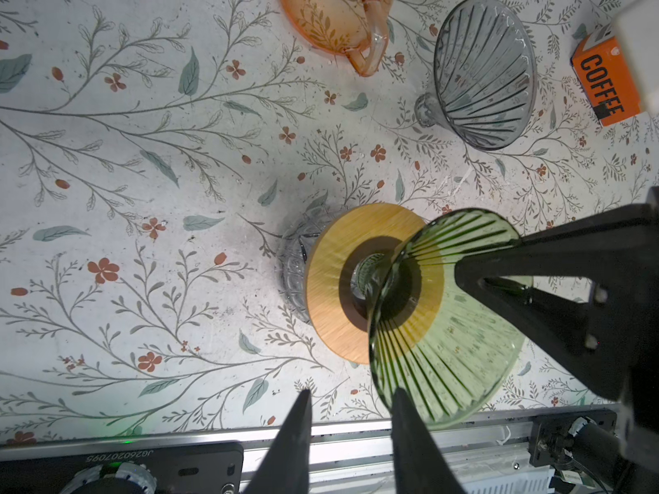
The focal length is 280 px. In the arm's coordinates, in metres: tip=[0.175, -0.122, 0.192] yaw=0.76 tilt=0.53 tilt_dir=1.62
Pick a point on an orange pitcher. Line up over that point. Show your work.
Orange pitcher: at (344, 26)
Spot straight below the gripper: (280, 290)
Error right in the picture ≈ 0.063 m
Error up in the picture ≈ 0.234 m
Picture right, in the arm's axes = (cos(yaw), sin(yaw)) = (cos(0.76), sin(0.76)) = (0.725, 0.689)
Picture up, in the arm's axes = (-sin(yaw), cos(yaw)) = (-0.689, 0.725)
Move = error right * picture right + error up * picture up = 0.063 * (0.725, 0.689) + 0.234 * (-0.689, 0.725) = (-0.116, 0.213) m
New position = tip + move = (0.175, -0.122) + (-0.116, 0.213) = (0.059, 0.091) m
Distance to move = sqrt((-0.116)^2 + 0.213^2) = 0.243 m
Lined up before the move (within 0.02 m)? 0.243 >= 0.02, so no
